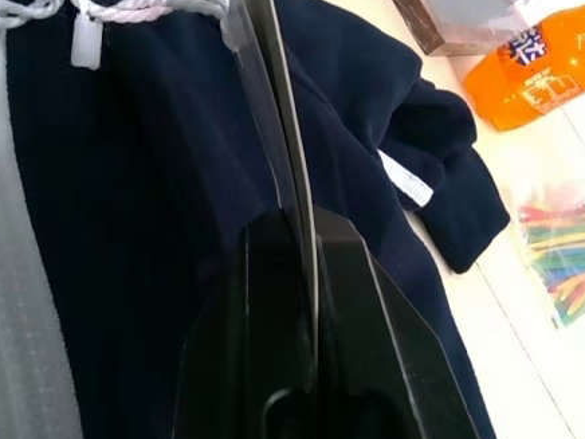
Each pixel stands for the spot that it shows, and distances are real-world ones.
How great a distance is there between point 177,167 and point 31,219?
3.4cm

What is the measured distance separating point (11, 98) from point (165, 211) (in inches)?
1.68

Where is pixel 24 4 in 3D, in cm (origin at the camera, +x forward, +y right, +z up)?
(11.9, -6.4, 5.2)

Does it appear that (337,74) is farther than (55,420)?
Yes

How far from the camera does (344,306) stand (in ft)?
0.216

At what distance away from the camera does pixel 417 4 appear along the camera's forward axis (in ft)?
1.218

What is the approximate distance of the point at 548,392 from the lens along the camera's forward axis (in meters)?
0.287

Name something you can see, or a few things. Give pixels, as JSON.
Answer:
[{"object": "twisted white string", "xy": [132, 3]}, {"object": "thin paper tag", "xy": [273, 73]}]

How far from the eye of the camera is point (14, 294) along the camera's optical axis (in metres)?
0.097

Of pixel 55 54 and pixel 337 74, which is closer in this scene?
pixel 55 54

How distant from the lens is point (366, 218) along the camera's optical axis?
0.193 metres

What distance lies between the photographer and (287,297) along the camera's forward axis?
67 millimetres

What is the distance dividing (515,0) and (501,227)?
1.358ft

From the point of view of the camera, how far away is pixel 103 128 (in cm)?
12.0

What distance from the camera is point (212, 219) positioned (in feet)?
0.392

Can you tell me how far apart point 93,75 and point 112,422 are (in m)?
0.077

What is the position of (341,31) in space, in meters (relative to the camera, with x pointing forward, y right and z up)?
(0.246, 0.023, 0.088)

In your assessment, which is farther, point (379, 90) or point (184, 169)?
point (379, 90)
